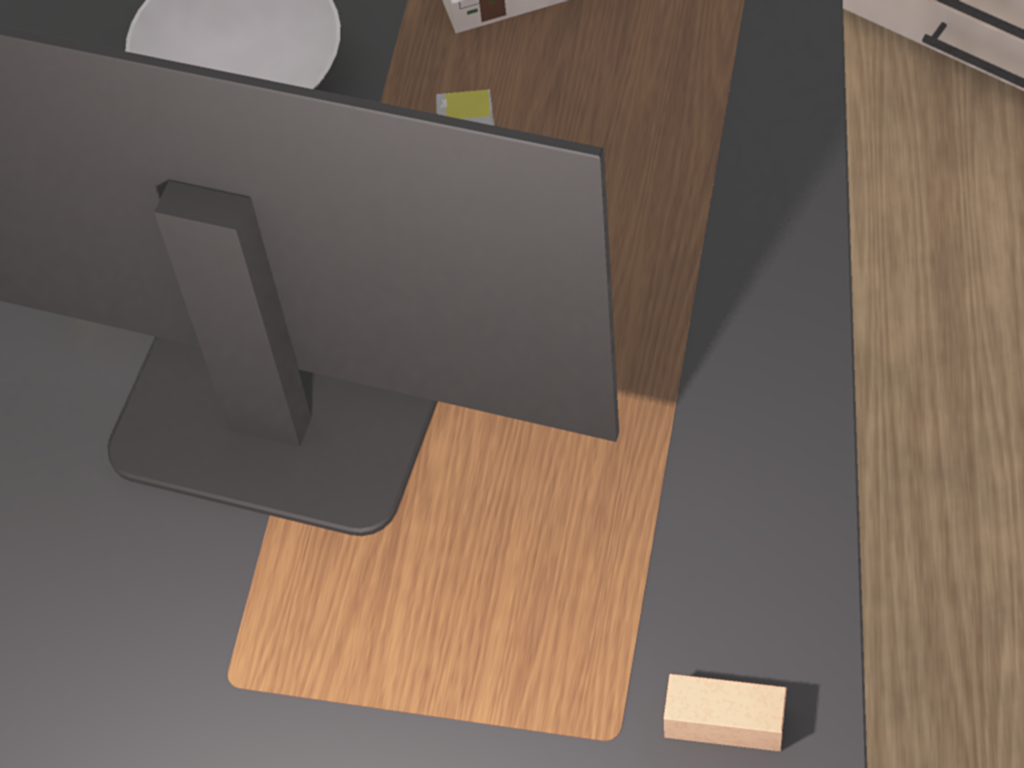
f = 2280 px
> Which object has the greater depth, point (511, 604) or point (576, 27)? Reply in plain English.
From the camera's viewpoint, the farther of point (511, 604) and point (576, 27) is point (576, 27).
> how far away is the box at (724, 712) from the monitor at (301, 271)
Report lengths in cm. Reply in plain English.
Between the monitor at (301, 271) and the box at (724, 712), the distance is 40 centimeters.
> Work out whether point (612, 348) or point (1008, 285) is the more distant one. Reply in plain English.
Of point (612, 348) and point (1008, 285), the camera is farther from point (1008, 285).
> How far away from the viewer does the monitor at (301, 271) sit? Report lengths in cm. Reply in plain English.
The distance from the camera to the monitor at (301, 271) is 148 centimeters.
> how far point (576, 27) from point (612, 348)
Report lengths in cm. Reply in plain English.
The actual distance between point (576, 27) and point (612, 348) is close to 47 centimeters.
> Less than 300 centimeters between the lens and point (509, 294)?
yes
